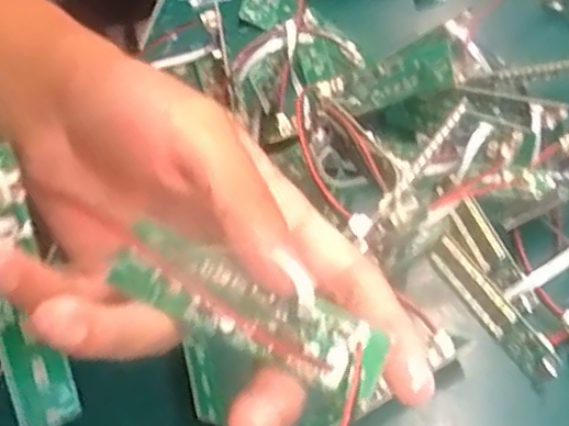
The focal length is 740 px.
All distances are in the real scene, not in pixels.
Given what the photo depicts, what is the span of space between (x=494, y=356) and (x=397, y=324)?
0.430 ft

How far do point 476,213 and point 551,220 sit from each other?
0.126ft

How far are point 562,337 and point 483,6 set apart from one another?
25.4cm

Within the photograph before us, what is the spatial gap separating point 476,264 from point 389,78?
4.00 inches

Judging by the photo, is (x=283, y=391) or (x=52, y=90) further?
(x=52, y=90)

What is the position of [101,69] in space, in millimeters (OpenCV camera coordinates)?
(-61, -48, 257)

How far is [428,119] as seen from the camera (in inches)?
14.75

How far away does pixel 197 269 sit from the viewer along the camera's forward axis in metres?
0.219

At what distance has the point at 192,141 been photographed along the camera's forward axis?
22.3 cm

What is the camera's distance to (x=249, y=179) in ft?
0.730

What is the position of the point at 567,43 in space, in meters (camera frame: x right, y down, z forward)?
(0.182, -0.109, 0.459)

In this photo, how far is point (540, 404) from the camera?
31.5cm

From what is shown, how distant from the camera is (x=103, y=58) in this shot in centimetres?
26.2

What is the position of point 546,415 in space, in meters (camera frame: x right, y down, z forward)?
(0.112, 0.087, 0.312)

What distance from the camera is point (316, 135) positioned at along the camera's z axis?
39.0cm

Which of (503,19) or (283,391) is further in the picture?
(503,19)

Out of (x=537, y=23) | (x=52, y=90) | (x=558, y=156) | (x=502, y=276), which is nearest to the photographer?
(x=52, y=90)

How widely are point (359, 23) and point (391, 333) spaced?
0.977ft

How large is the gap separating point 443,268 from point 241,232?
15.7 centimetres

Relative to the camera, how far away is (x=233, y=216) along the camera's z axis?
0.215 meters

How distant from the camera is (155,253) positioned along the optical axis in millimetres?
220

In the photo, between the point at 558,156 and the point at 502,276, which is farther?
the point at 558,156

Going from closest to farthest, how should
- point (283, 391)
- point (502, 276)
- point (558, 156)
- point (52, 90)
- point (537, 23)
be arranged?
point (283, 391), point (52, 90), point (502, 276), point (558, 156), point (537, 23)
